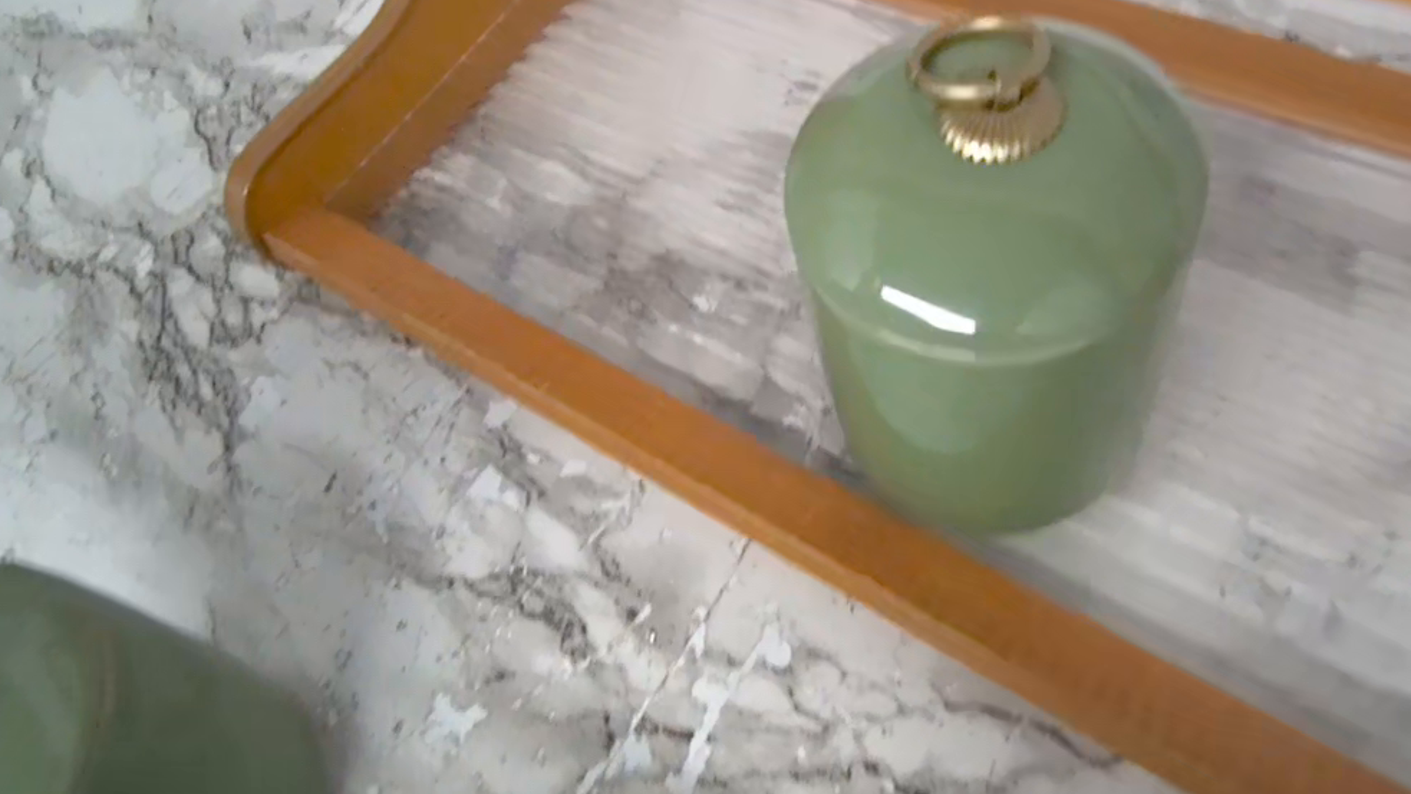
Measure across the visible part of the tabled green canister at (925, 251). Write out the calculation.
Physical size ≈ 6.9 cm
Edge pixels: (786, 212), (1170, 321)
Size in the image = √((1170 - 786)² + (321 - 212)²) = 399 px
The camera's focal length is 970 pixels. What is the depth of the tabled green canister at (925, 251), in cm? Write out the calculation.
Distance = focal length · physical size / size in the image = 970 · 6.9 / 399 = 16.8 cm
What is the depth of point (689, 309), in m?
0.283
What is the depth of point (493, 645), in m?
0.245
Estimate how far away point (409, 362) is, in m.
0.294
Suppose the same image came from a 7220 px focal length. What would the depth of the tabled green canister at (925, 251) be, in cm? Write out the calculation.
Distance = focal length · physical size / size in the image = 7220 · 6.9 / 399 = 124.9 cm
